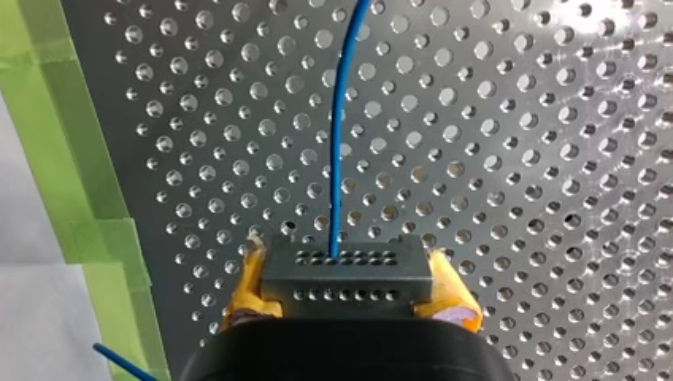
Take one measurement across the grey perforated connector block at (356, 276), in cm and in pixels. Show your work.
Actual size ≈ 4.0 cm
Edge pixels: (262, 278), (430, 276)
Apparent size = √((430 - 262)² + (278 - 276)²) = 168 px
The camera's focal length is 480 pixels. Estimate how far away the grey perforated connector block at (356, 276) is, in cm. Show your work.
Depth = focal length × actual size / apparent size = 480 × 4.0 / 168 = 11.4 cm
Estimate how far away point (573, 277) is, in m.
0.280
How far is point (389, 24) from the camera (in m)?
0.247
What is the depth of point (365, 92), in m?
0.258
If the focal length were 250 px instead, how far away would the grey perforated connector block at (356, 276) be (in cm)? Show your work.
Depth = focal length × actual size / apparent size = 250 × 4.0 / 168 = 6.0 cm
